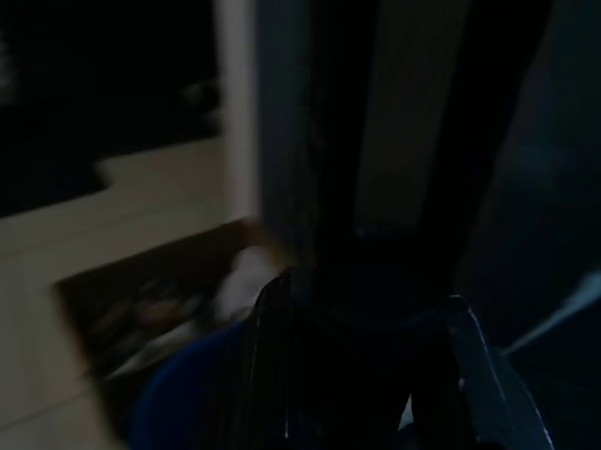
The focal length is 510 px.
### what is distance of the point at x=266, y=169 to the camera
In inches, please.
I'd estimate 43.4 inches.

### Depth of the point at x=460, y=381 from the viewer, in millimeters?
About 69 millimeters.

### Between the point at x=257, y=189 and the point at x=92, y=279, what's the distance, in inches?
Close to 15.3 inches.

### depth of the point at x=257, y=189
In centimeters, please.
112.8 centimeters or so.

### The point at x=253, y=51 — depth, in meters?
Somewhere near 0.941 meters.

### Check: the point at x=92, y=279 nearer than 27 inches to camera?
No.

